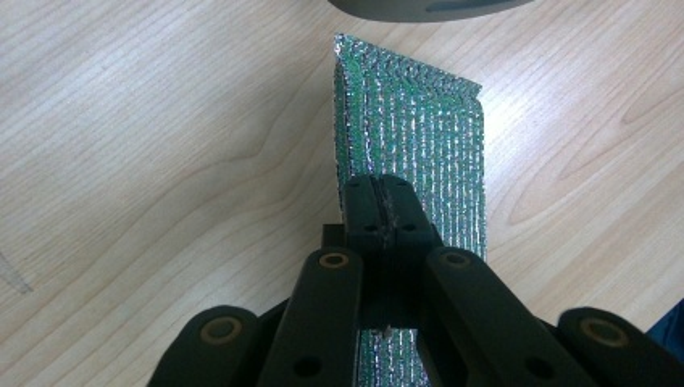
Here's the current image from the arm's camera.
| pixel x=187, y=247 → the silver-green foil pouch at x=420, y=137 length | 12.1 cm |
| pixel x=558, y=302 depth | 21.0 cm |
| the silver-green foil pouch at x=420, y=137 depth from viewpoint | 14.8 cm |
